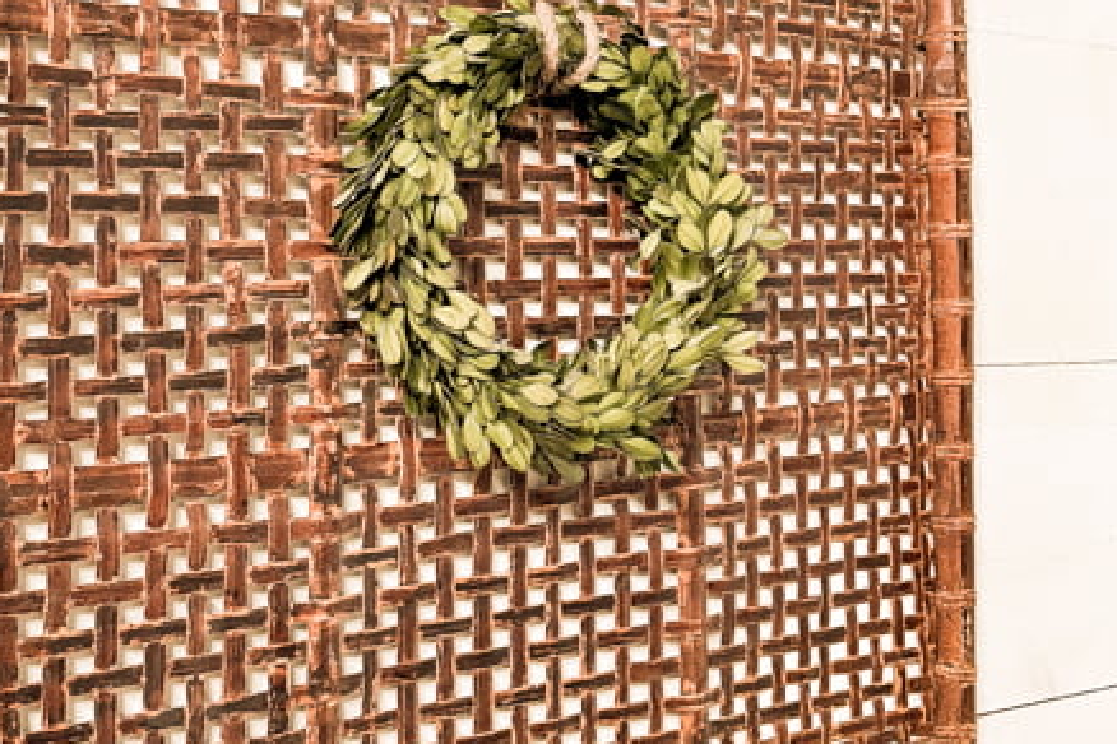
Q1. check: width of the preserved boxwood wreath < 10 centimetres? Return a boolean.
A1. false

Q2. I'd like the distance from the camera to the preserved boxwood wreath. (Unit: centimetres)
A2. 85.2 centimetres

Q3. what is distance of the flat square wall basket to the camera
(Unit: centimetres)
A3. 77.5 centimetres

